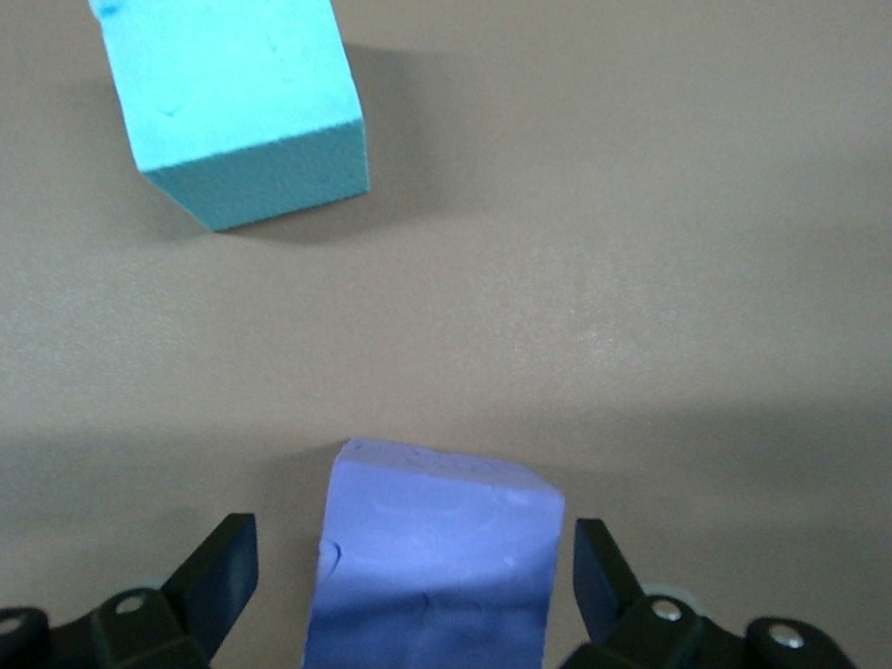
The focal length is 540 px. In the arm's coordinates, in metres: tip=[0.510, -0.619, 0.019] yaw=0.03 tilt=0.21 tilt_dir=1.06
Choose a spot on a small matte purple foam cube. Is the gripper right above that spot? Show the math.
Small matte purple foam cube: pixel (434, 559)
Spot straight below the gripper: (416, 544)
Error right in the picture ~ 0.003 m
Error up in the picture ~ 0.005 m (measured parallel to the ground, though from here the point appears below the landing spot)
Picture right, in the arm's axes = (cos(yaw), sin(yaw)) = (cos(0.03), sin(0.03)) = (1.000, 0.030)
Picture up, in the arm's axes = (-sin(yaw), cos(yaw)) = (-0.030, 1.000)
Move = error right * picture right + error up * picture up = 0.003 * (1.000, 0.030) + 0.005 * (-0.030, 1.000) = (0.003, 0.005) m
New position = tip + move = (0.510, -0.619) + (0.003, 0.005) = (0.513, -0.614) m
Length of the move = sqrt(0.003**2 + 0.005**2) = 0.006 m
Lined up (within 0.02 m)? 0.006 < 0.02, so yes
